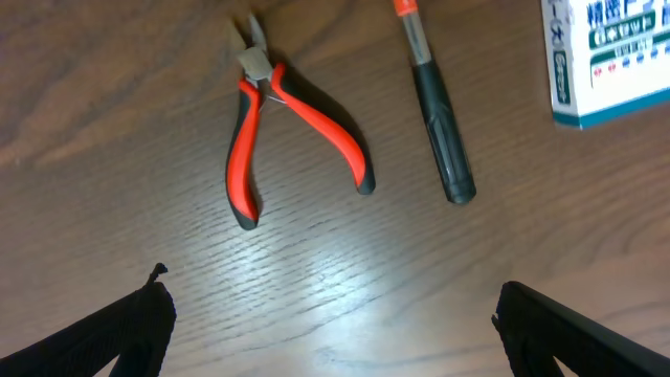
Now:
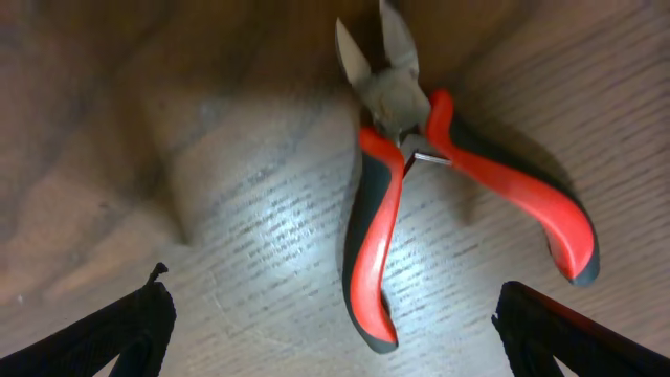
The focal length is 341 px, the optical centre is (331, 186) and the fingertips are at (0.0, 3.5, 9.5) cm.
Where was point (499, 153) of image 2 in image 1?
[314, 103]
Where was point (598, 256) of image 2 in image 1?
[371, 176]
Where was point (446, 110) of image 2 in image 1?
[280, 72]
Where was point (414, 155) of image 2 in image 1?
[267, 96]
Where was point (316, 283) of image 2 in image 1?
[213, 179]
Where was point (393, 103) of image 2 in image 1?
[254, 64]
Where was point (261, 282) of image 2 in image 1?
[178, 173]
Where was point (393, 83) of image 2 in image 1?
[253, 54]
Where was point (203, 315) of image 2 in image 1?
[137, 194]
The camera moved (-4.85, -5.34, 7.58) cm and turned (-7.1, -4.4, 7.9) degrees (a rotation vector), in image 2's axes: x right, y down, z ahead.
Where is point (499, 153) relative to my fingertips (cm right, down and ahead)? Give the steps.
In image 1: (314, 103)
Lens distortion: small
With the camera's turn undone = (314, 103) rotated by (7.1, 4.4, -7.9) degrees = (325, 58)
Shift in x = 325 − 499 = -174 px
Pixels from centre = 325 − 331 = -6 px
Depth = (focal length × move right − pixels from centre × move ahead) / shift = (341 × (-4.85) − (-6) × 7.58) / (-174) = (-1653.85 − (-45.48)) / (-174) = -1608.37 / (-174) = 9.2 cm
Right of the camera = (x − centre x) × depth / focal length = (499 − 331) × 9.2 / 341 = 4.5 cm
Down from the camera = (y − centre y) × depth / focal length = (153 − 186) × 9.2 / 341 = -0.9 cm
Offset = (right, down, depth) − fingertips = (4.5, -0.9, 9.2) − (0.0, 3.5, 9.5) = (4.5, -4.4, -0.3) cm
Would closing now pinch that exact spot? no
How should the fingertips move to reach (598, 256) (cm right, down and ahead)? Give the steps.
In image 1: (371, 176)
Lens distortion: small
With the camera's turn undone = (371, 176) rotated by (7.1, 4.4, -7.9) degrees = (394, 126)
Shift in x = 394 − 598 = -204 px
Pixels from centre = 394 − 331 = 63 px
Depth = (focal length × move right − pixels from centre × move ahead) / shift = (341 × (-4.85) − 63 × 7.58) / (-204) = (-1653.85 − 477.54) / (-204) = -2131.39 / (-204) = 10.4 cm
Right of the camera = (x − centre x) × depth / focal length = (598 − 331) × 10.4 / 341 = 8.1 cm
Down from the camera = (y − centre y) × depth / focal length = (256 − 186) × 10.4 / 341 = 2.1 cm
Offset = (right, down, depth) − fingertips = (8.1, 2.1, 10.4) − (0.0, 3.5, 9.5) = (8.1, -1.4, 0.9) cm
Would closing now pinch that exact spot? no
